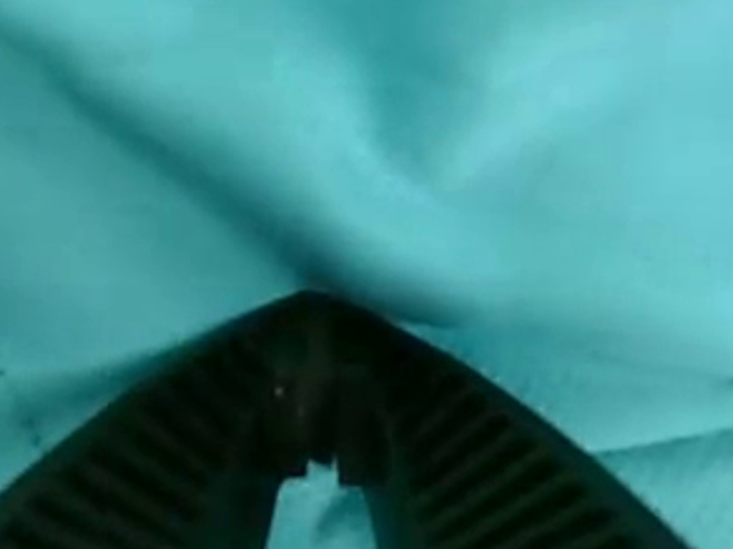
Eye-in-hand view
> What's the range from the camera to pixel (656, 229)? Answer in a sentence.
In camera coordinates, pixel (656, 229) has a depth of 11.8cm.
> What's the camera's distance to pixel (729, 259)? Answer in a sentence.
The camera's distance to pixel (729, 259) comes out to 12.0cm.
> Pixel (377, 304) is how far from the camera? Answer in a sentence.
Pixel (377, 304) appears at a camera distance of 12.1cm.
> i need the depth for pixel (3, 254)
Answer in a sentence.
Pixel (3, 254) is at a depth of 11.7cm.
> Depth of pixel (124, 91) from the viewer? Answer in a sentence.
The scene depth at pixel (124, 91) is 11.0cm.
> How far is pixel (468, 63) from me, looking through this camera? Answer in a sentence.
In camera coordinates, pixel (468, 63) has a depth of 11.1cm.
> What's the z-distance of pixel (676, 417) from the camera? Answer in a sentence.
The scene depth at pixel (676, 417) is 12.8cm.
